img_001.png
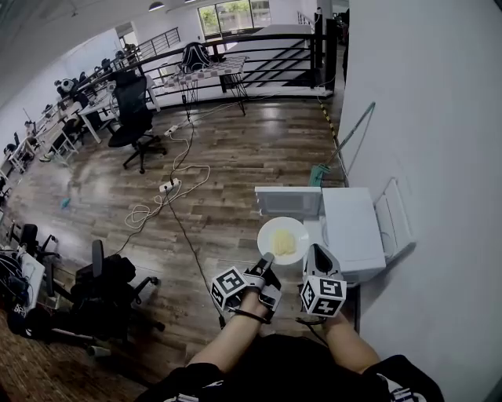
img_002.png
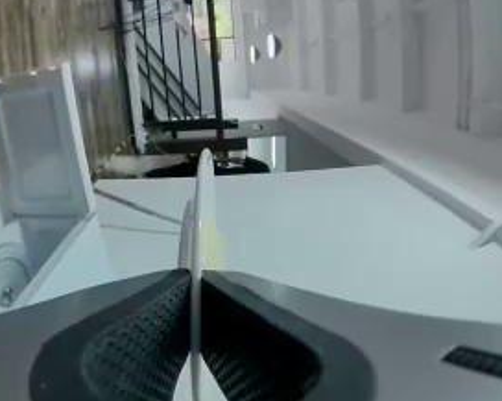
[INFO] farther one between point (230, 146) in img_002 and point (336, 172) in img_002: Point (230, 146) in img_002.
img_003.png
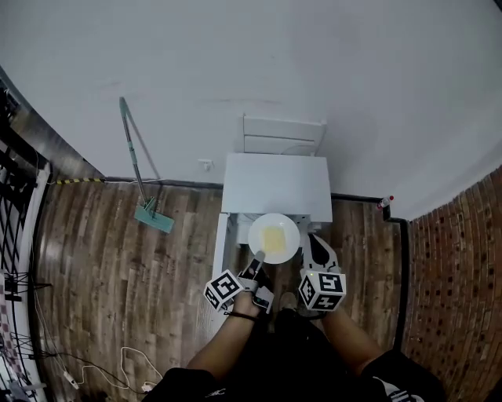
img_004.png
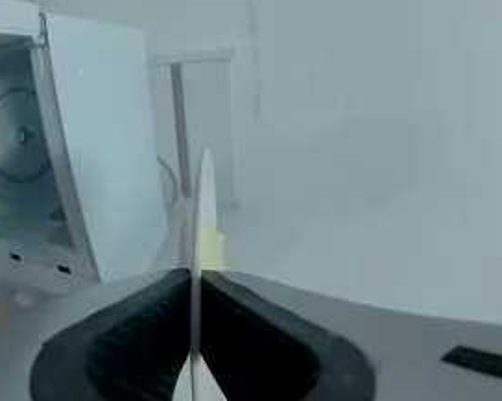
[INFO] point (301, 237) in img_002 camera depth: 117.9 cm.
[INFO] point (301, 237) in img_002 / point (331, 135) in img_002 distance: 190.7 cm.
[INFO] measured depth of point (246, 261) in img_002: 104.0 cm.
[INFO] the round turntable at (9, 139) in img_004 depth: 36.2 cm.
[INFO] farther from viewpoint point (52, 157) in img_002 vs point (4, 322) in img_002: Point (52, 157) in img_002.
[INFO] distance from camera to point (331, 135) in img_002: 280.5 cm.
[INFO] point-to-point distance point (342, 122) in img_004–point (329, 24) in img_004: 20.7 cm.
